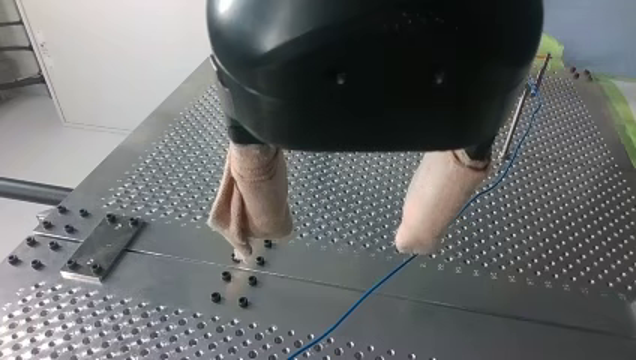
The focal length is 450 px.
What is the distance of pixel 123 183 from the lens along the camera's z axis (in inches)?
25.48

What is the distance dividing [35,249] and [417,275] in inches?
17.82

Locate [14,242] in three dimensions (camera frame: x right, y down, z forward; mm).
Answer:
(-1069, 167, 1581)

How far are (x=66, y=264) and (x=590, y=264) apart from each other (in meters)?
0.61

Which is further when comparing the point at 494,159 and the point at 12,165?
the point at 12,165

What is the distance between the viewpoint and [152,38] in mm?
1647

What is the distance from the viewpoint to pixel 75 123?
197.5 centimetres

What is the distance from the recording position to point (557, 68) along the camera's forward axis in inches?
39.61

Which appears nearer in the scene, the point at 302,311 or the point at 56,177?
the point at 302,311

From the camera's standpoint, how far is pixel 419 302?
0.50 m

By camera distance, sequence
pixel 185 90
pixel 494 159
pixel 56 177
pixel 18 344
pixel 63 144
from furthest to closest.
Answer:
pixel 63 144 > pixel 56 177 > pixel 185 90 > pixel 494 159 > pixel 18 344

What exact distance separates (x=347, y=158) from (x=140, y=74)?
1349 mm

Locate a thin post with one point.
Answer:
(519, 113)

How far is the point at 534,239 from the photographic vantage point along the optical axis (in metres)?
0.58

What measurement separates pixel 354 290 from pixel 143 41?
1496 millimetres

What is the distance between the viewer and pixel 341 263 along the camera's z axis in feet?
1.78

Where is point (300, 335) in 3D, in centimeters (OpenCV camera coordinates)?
(-2.3, 14.3, 46.3)

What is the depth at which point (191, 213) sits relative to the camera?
602mm
